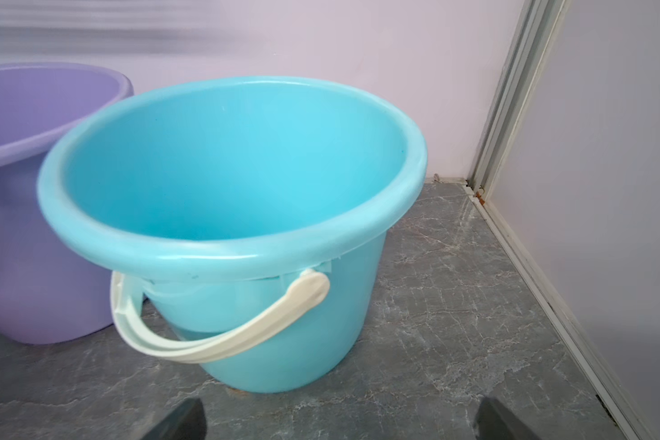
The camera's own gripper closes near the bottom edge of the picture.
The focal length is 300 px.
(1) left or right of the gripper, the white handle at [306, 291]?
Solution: left
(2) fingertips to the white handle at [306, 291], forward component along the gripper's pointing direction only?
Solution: 1.9 in
